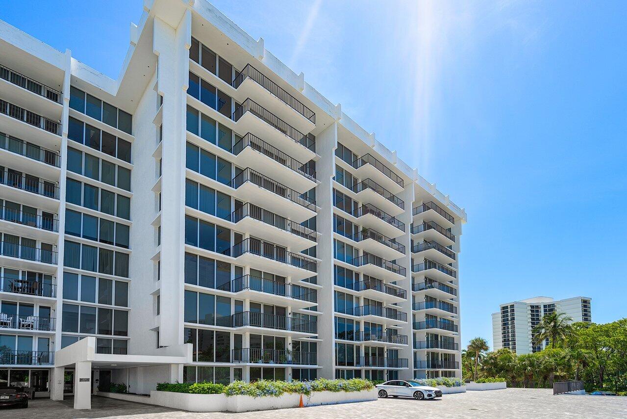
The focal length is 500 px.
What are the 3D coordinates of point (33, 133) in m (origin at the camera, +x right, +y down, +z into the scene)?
(-18.53, -5.01, 32.91)

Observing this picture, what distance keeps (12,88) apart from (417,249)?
4338 cm

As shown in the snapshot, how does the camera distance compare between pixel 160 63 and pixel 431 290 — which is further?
pixel 431 290

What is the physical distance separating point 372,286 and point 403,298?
5.60 metres

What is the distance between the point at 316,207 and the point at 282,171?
5623 mm

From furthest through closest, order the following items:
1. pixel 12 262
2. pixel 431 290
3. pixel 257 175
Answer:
pixel 431 290, pixel 257 175, pixel 12 262

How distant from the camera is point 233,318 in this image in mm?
32469

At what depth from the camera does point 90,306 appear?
110 ft

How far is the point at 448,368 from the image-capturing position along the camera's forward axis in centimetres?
5706

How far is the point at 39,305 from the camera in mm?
31641

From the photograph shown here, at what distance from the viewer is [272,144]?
37.5m

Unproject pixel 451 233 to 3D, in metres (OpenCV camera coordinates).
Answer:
(18.27, 3.14, 65.81)

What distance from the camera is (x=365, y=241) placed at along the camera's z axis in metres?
45.9

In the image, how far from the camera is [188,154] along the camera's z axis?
1262 inches

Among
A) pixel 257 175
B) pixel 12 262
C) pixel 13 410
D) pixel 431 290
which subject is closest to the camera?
pixel 13 410

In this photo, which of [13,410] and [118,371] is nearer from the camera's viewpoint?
[13,410]

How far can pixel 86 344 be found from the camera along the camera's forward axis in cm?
2303

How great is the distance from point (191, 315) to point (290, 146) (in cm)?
1485

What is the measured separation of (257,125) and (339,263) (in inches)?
592

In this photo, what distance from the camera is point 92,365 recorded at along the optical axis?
95.1 ft

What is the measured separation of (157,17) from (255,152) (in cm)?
1051

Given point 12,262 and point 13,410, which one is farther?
point 12,262

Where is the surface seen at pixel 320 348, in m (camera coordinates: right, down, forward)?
(0.59, 11.10, 39.75)
